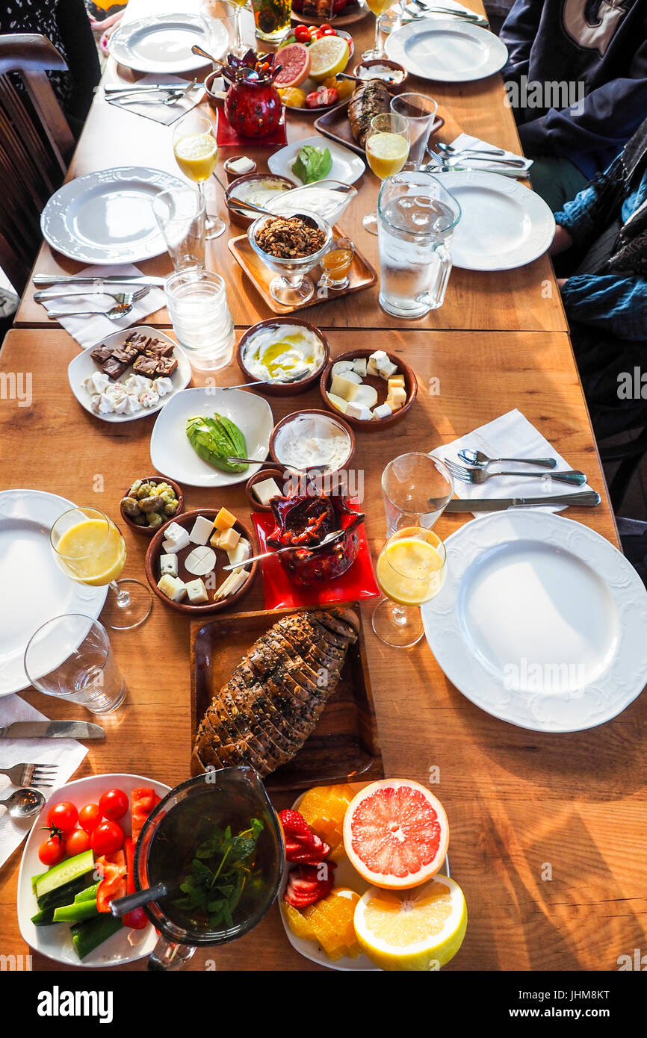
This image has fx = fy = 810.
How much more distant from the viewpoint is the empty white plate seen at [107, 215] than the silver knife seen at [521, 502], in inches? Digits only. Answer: 11.7
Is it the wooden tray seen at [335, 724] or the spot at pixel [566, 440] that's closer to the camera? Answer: wooden tray seen at [335, 724]
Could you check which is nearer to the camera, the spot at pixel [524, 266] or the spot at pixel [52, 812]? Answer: spot at pixel [52, 812]
